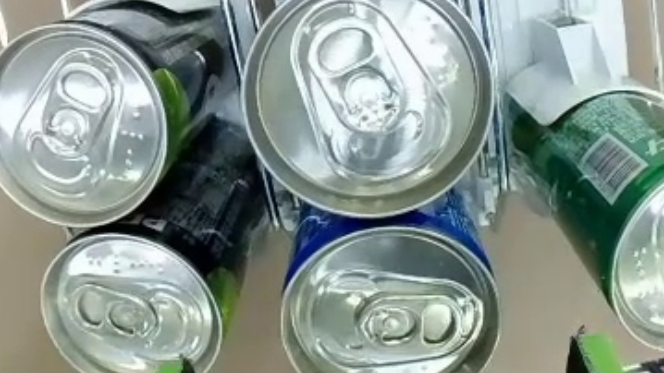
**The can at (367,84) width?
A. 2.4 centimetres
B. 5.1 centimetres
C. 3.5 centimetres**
B

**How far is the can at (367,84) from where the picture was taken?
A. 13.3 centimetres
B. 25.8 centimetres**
A

